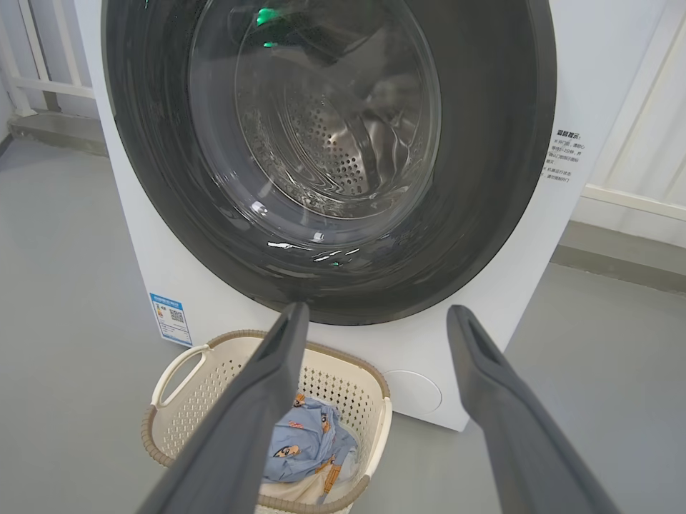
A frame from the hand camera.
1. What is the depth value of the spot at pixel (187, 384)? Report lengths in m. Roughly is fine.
Depth: 0.48 metres.
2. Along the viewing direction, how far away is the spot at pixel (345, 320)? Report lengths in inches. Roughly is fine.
Depth: 17 inches.
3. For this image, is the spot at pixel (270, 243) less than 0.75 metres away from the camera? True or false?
true
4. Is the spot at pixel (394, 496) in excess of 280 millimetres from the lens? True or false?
true
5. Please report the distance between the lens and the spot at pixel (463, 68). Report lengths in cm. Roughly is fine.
It's about 28 centimetres away.
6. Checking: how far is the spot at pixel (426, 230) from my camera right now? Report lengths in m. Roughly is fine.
Looks like 0.36 metres.
